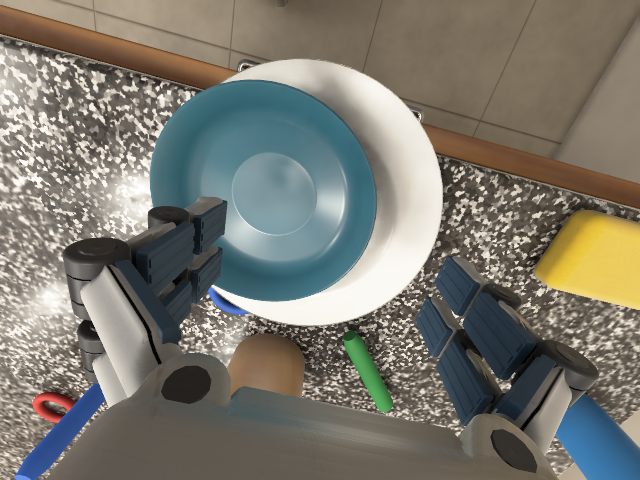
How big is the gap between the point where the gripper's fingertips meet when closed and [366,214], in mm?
83

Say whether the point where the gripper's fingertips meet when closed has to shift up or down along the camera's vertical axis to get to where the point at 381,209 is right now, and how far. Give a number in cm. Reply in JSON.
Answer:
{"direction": "up", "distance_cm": 4.4}

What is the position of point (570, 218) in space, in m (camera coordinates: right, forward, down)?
(0.237, 0.247, -0.020)

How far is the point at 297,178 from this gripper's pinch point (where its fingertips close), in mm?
119

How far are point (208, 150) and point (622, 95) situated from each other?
52.83 inches

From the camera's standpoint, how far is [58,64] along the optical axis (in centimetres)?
22.2

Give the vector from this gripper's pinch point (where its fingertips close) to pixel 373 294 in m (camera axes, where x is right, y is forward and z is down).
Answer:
(0.053, 0.135, 0.045)

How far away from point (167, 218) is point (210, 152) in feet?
0.481

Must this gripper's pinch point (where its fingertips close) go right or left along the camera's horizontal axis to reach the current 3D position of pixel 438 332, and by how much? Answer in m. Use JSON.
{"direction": "right", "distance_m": 0.055}

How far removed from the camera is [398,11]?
0.905 m

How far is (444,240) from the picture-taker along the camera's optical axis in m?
0.271

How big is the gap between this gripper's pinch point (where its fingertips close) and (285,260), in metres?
0.125

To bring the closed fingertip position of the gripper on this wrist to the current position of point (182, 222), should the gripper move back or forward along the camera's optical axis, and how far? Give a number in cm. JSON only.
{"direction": "back", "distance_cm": 4.4}

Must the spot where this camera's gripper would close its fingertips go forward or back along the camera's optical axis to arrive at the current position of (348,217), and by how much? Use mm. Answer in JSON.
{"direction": "forward", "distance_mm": 92}

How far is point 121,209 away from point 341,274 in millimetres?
240

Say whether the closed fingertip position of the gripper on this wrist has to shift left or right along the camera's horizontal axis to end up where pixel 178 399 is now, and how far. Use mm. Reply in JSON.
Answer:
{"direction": "left", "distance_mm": 29}

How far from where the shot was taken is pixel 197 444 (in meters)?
0.037

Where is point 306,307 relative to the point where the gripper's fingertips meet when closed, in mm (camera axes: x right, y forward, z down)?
(-21, 147, 62)

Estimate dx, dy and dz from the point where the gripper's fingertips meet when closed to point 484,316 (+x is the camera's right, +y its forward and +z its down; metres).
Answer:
(0.062, -0.042, 0.017)

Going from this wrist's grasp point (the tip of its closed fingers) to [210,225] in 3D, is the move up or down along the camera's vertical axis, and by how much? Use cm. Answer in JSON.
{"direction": "up", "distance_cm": 2.1}
